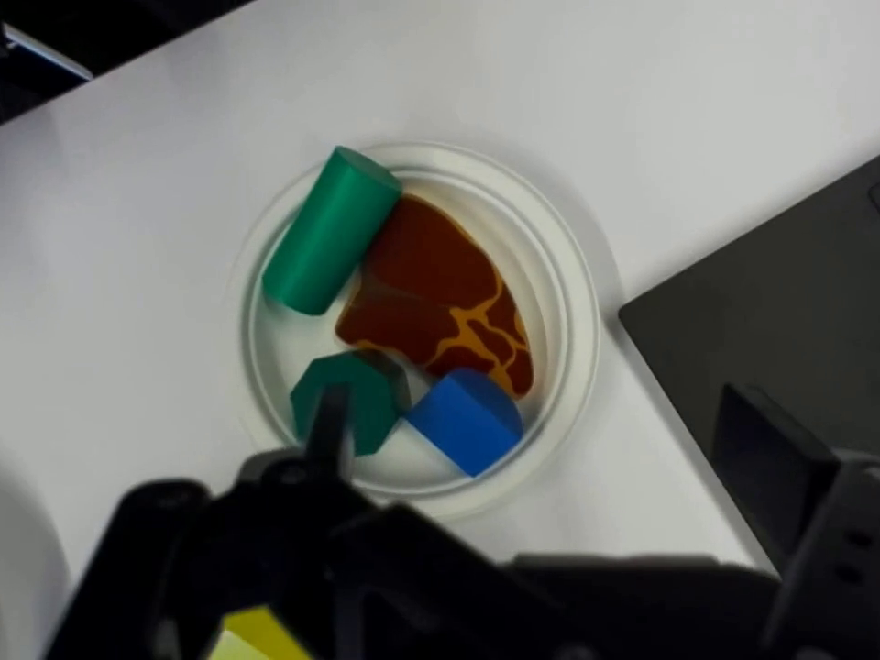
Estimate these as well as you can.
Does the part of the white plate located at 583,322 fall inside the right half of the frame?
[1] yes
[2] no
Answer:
1
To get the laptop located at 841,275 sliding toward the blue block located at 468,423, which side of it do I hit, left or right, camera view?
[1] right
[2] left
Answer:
1
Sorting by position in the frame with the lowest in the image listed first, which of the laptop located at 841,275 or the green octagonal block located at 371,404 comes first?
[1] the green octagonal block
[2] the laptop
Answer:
1
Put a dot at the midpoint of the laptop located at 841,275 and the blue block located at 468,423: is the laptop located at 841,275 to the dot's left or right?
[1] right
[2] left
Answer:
1
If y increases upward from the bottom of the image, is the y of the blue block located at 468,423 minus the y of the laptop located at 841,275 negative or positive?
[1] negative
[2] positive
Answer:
1
